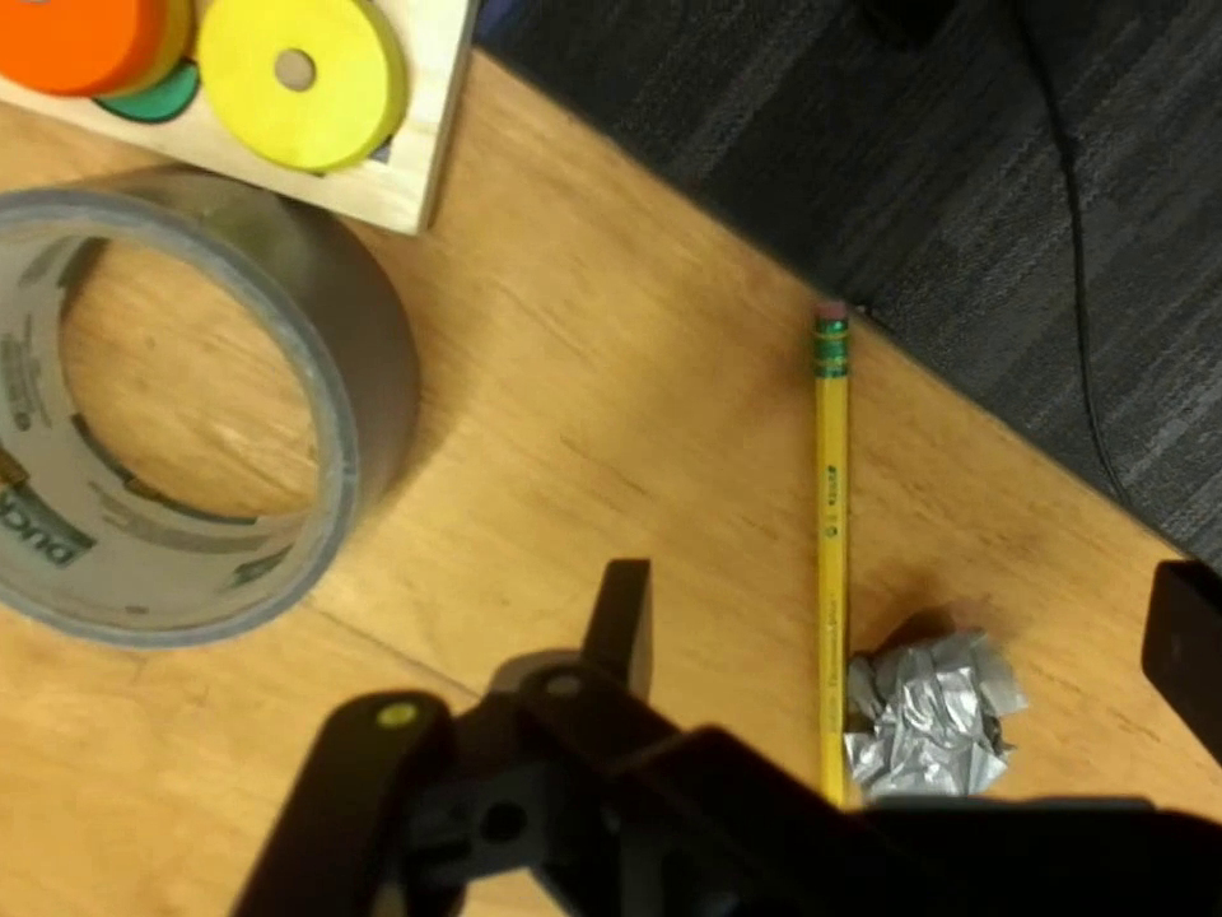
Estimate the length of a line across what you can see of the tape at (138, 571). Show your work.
Actual span ~ 9.5 cm
Opposite edges: (163, 170), (163, 646)
Span in pixels = 646 - 170 = 476 px
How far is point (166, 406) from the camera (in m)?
0.225
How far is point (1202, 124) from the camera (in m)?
1.050
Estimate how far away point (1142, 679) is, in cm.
26.8
